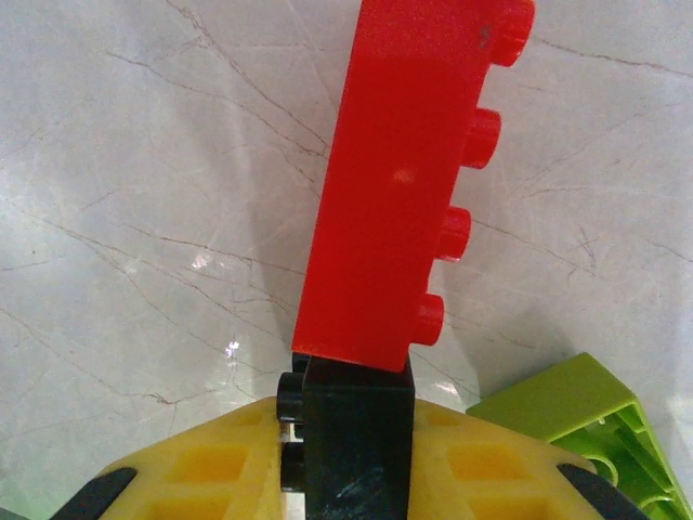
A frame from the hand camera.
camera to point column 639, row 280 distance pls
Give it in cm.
That's 9.7 cm.
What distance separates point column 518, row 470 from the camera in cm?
Approximately 6.4 cm.
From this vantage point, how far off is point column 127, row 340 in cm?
Close to 10.5 cm.
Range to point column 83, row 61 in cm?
Somewhere near 8.8 cm.
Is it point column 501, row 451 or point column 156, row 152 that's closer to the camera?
Point column 501, row 451, it seems.
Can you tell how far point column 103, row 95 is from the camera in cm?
9.0 cm or so.
